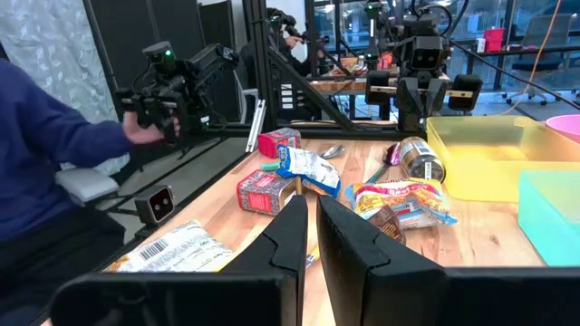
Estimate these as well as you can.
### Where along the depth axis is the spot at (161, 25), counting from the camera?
Around 116.9 inches

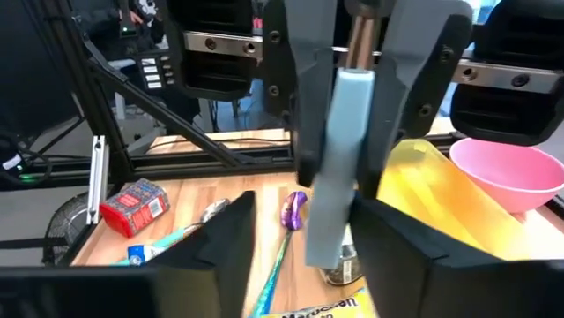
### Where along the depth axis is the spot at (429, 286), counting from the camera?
Around 2.5 inches

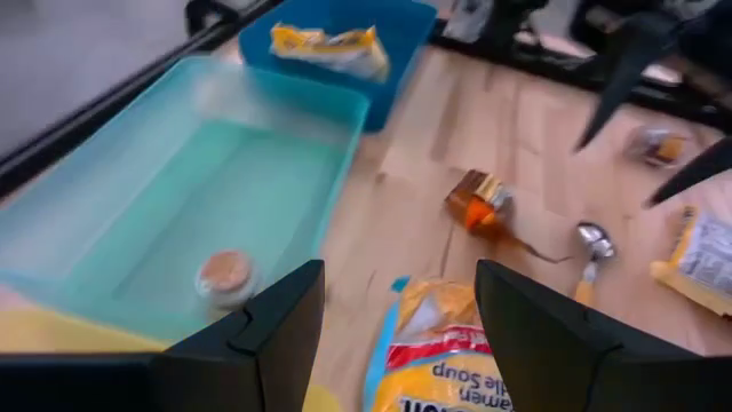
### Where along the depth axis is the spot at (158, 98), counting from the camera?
Around 13.0 inches

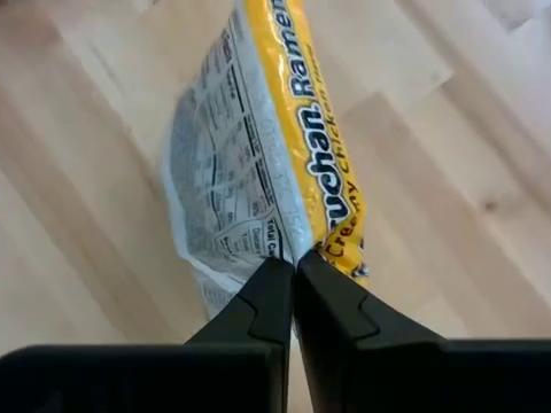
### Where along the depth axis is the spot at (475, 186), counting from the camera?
Around 8.7 inches

